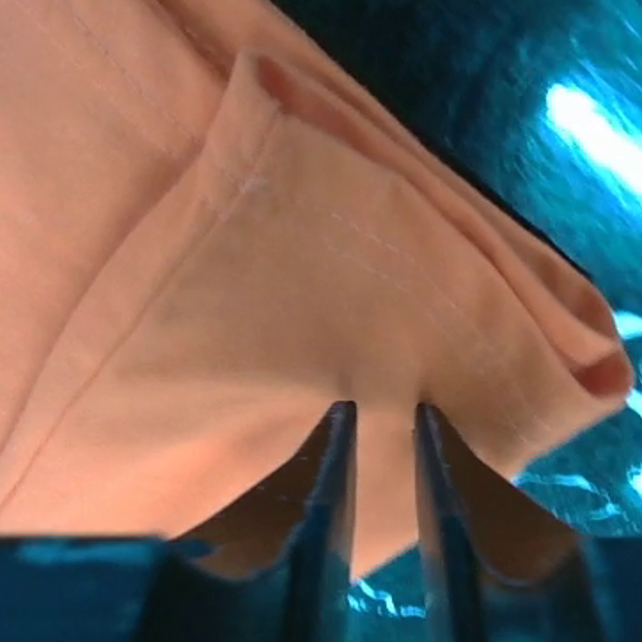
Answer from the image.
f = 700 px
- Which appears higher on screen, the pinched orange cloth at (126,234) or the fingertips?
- The pinched orange cloth at (126,234)
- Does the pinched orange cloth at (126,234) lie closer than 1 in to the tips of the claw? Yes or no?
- No
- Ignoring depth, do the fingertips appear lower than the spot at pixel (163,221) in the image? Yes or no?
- Yes
